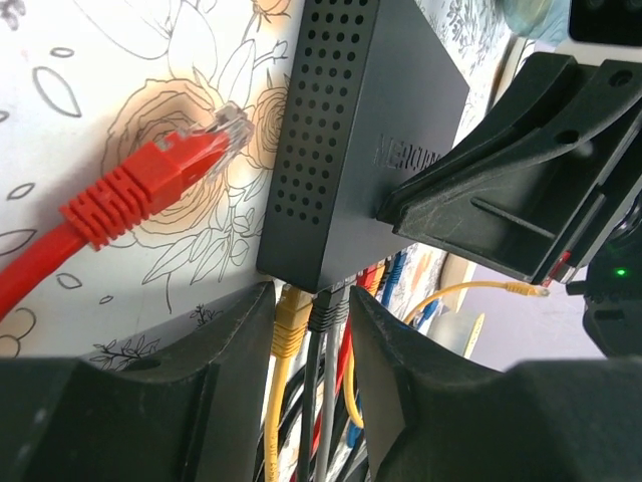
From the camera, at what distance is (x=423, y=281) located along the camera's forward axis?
478mm

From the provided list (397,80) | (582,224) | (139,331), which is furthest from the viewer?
(582,224)

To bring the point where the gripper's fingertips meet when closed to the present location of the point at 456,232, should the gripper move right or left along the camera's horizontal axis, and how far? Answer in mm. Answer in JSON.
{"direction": "right", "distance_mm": 60}

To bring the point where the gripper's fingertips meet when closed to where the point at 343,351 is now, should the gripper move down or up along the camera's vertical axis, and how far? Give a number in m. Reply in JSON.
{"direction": "down", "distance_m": 0.043}

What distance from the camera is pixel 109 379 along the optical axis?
0.127 ft

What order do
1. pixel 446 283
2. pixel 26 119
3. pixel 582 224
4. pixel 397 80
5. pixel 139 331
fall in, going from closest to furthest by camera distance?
pixel 26 119
pixel 139 331
pixel 397 80
pixel 582 224
pixel 446 283

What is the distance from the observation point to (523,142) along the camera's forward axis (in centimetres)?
16.0

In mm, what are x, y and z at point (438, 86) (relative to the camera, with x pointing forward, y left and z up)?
(183, -59, 74)

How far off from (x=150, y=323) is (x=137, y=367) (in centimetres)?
3.6

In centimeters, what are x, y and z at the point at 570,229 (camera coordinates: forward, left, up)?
(17.2, -11.3, 0.7)

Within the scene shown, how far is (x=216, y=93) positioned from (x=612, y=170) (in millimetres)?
170

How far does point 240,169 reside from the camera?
118mm

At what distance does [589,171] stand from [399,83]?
0.093m

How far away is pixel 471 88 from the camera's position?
1.224 feet

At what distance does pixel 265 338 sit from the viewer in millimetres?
123

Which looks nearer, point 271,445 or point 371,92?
point 371,92

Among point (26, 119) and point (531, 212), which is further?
point (531, 212)

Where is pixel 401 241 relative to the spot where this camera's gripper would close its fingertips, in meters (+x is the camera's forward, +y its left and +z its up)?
(0.061, -0.049, 0.020)

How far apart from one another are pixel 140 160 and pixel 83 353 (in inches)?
1.90

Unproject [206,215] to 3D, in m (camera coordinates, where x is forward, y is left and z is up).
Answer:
(0.112, 0.030, 0.008)

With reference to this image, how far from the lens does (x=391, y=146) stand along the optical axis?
15.3 cm

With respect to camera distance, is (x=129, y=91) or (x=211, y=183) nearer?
(x=129, y=91)

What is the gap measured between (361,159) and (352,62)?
0.030 metres

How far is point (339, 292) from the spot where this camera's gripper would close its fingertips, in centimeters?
2.8

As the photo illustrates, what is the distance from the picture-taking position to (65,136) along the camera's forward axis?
7.3cm

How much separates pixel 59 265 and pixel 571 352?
0.862 m

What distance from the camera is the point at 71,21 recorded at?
0.223ft
